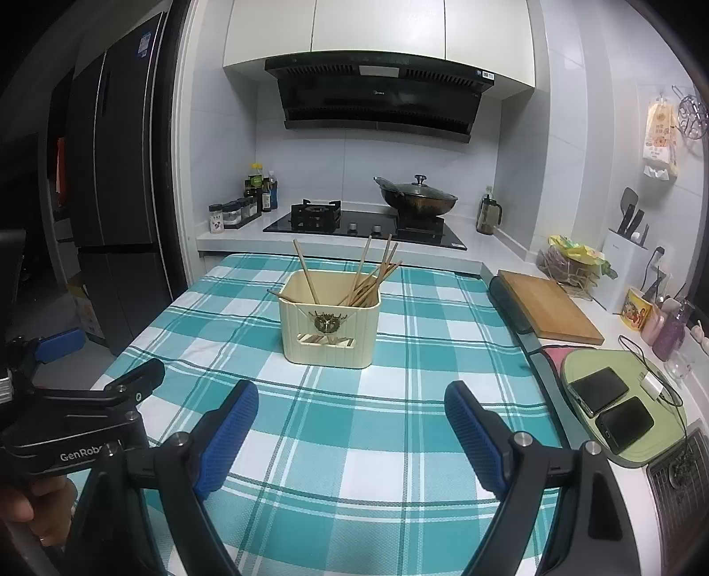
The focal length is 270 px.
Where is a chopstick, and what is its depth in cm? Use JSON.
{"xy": [313, 289], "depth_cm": 50.1}
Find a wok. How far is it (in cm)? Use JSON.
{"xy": [417, 200], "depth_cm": 92.7}
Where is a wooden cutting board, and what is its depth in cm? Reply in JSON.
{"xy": [547, 306], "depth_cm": 53.4}
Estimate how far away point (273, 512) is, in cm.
24.2
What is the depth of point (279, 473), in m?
0.29
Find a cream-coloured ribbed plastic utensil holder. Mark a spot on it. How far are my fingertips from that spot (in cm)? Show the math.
Where the fingertips would meet: at (352, 381), depth ≈ 12.9 cm
Cream-coloured ribbed plastic utensil holder: at (353, 348), depth ≈ 44.6 cm
Ahead = object depth − fingertip depth = 44.6 − 12.9 = 31.7 cm
Right of the fingertips ≈ 0.4 cm
Down from the fingertips ≈ 3.3 cm
Distance = √(ahead² + right² + down²) = √(31.7² + 0.4² + 3.3²) = 31.9 cm
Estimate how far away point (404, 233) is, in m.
1.00
